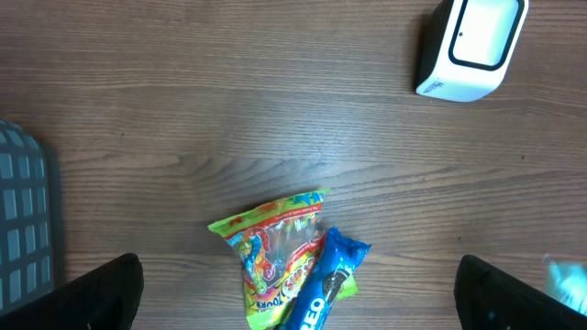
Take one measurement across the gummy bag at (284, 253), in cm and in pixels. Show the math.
True size ~ 11.1 cm
Endpoints: (266, 203), (298, 291)
Size in pixels = sqrt((298 - 266)**2 + (291 - 203)**2) = 94 px
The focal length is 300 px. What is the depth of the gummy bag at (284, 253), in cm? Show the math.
Distance = focal length * true size / size in pixels = 300 * 11.1 / 94 = 35.4 cm
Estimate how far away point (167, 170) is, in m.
0.373
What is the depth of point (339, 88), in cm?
40.0
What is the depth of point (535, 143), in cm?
42.8
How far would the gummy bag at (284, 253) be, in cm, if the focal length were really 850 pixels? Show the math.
Distance = focal length * true size / size in pixels = 850 * 11.1 / 94 = 100.4 cm
